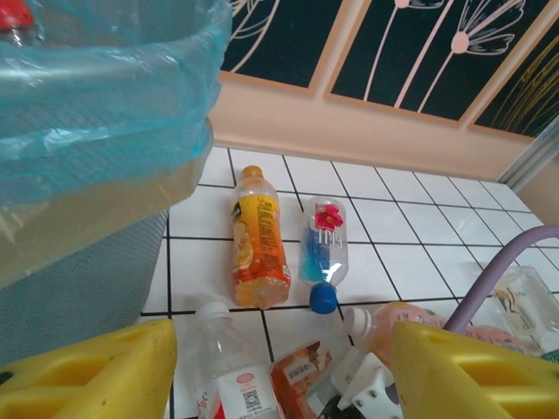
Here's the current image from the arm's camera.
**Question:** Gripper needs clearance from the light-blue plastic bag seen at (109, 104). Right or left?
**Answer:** Right.

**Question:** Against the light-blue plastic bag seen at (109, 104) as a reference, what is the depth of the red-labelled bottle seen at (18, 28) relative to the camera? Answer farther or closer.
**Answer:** Farther.

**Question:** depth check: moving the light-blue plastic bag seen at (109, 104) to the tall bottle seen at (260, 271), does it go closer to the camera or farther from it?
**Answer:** Farther.

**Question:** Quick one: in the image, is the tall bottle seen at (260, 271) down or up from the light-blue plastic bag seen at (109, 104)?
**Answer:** Down.

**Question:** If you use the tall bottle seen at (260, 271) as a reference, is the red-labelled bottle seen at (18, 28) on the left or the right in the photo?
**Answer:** Left.

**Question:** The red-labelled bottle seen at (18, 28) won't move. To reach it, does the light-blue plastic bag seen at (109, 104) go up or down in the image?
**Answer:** Up.

